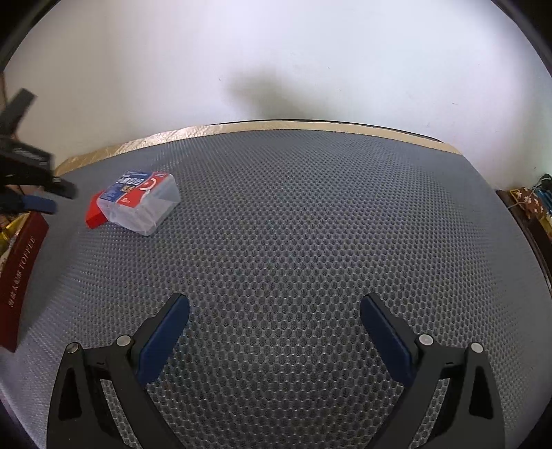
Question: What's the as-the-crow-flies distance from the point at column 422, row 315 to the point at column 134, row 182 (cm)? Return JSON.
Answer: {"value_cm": 29.9}

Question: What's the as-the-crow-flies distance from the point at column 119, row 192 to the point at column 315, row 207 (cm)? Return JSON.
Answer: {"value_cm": 20.7}

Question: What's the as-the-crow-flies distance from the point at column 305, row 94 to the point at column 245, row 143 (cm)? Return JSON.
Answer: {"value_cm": 17.2}

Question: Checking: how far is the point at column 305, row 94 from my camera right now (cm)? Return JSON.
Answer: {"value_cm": 33.9}

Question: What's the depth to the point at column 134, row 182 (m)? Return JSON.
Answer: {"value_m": 0.189}

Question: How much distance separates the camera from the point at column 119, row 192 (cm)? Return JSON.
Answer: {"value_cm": 17.9}

